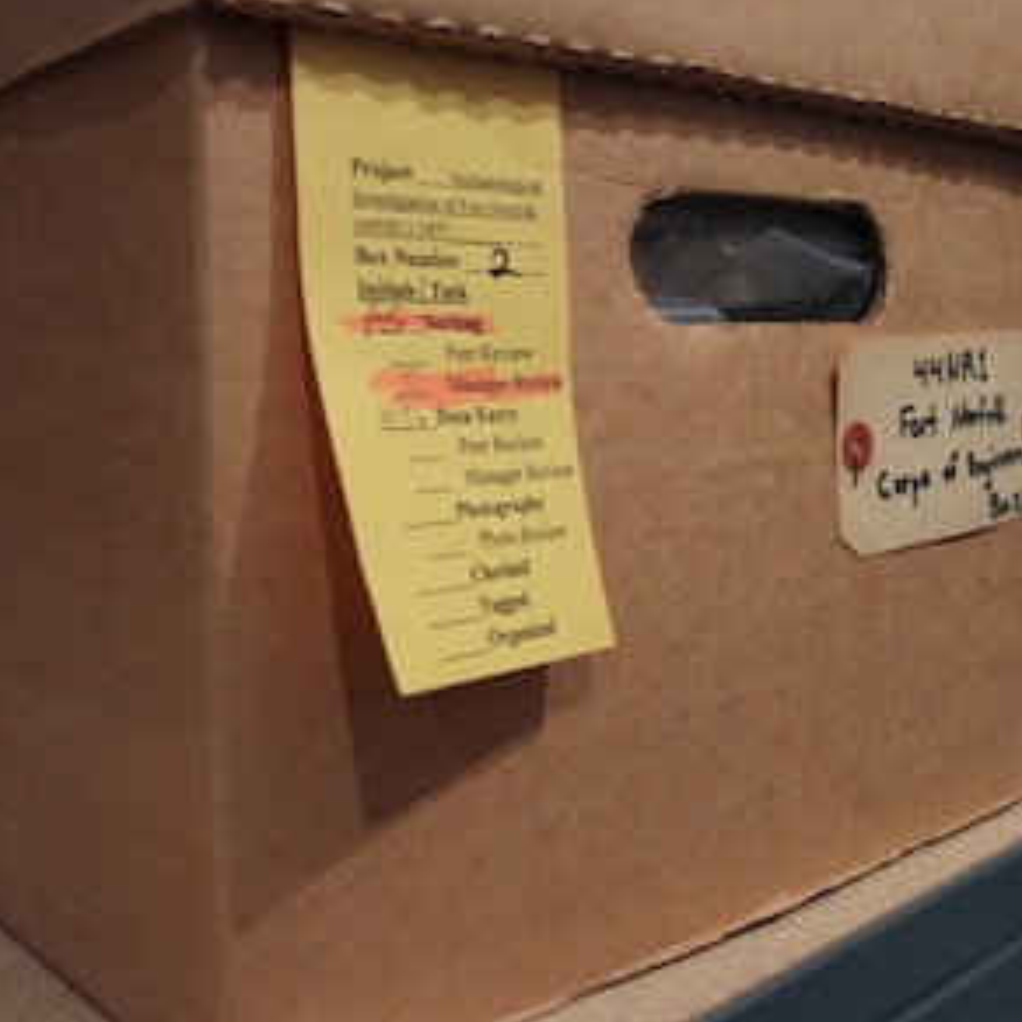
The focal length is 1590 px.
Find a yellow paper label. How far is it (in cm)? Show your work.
Pixel: (446, 351)
Edge pixels: (390, 43), (495, 673)
Size in pixels = √((495 - 390)² + (673 - 43)²) = 639 px
True size ≈ 13.9 cm
Distance = focal length · true size / size in pixels = 1590 · 13.9 / 639 = 34.6 cm
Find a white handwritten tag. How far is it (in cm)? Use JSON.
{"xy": [936, 435], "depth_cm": 47.6}
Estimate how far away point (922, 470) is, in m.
0.469
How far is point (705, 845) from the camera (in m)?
0.405
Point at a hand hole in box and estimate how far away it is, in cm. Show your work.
Pixel: (757, 260)
Edge pixels: (631, 253), (883, 267)
Size in pixels = √((883 - 631)² + (267 - 253)²) = 252 px
True size ≈ 7.1 cm
Distance = focal length · true size / size in pixels = 1590 · 7.1 / 252 = 44.8 cm
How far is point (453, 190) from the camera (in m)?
0.351
